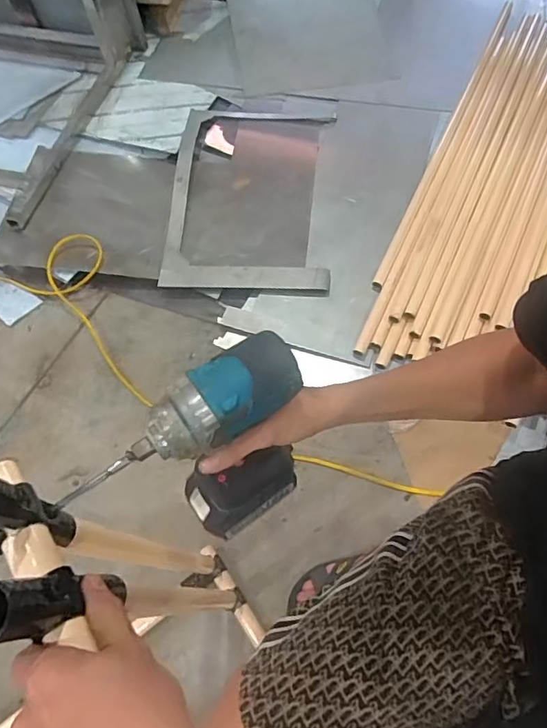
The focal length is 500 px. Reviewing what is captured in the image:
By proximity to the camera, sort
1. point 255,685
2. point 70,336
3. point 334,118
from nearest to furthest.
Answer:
point 255,685, point 70,336, point 334,118

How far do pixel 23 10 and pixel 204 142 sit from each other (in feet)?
2.50

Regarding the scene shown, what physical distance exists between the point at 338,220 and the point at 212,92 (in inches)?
22.12

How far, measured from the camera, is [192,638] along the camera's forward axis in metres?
0.90

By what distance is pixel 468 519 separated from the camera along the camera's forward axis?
1.524 feet

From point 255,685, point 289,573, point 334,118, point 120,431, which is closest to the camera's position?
point 255,685

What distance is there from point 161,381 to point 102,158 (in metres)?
0.67

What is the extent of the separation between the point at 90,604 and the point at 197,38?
5.380 feet

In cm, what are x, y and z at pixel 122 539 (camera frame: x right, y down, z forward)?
(-14.6, 17.0, 51.9)

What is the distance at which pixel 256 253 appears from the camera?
1202mm

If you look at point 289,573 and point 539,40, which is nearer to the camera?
point 289,573

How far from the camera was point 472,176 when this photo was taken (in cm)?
128.8

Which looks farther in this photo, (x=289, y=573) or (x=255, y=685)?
(x=289, y=573)

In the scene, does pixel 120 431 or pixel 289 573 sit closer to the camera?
pixel 289 573

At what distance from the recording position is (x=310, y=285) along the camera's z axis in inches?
45.49

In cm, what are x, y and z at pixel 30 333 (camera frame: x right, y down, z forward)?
(-54.7, -7.5, 118.7)

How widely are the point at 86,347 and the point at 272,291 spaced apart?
439mm

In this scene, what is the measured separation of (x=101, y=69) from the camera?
144.7 cm

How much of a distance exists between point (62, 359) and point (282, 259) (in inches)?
21.49

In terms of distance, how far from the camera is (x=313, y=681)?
0.47 m

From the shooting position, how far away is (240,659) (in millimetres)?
889

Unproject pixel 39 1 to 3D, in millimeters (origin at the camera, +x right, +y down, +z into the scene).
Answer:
(-691, -1079, 1481)

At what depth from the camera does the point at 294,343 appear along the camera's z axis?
3.687ft
